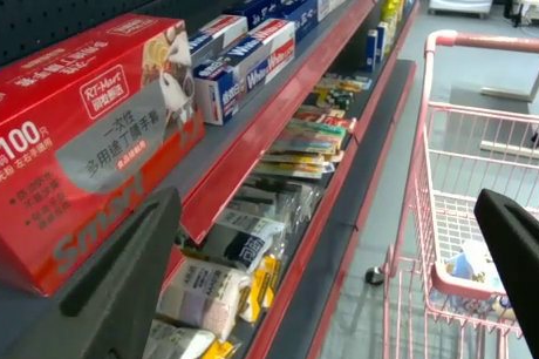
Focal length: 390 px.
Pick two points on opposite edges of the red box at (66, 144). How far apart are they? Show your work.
Actual span ≈ 14.3 cm
Edges: (28, 58), (106, 235)
Apparent span = sqrt((106 - 28)^2 + (235 - 58)^2) = 193 px
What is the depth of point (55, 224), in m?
0.275
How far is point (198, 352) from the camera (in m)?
0.657
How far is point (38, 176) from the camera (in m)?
0.253
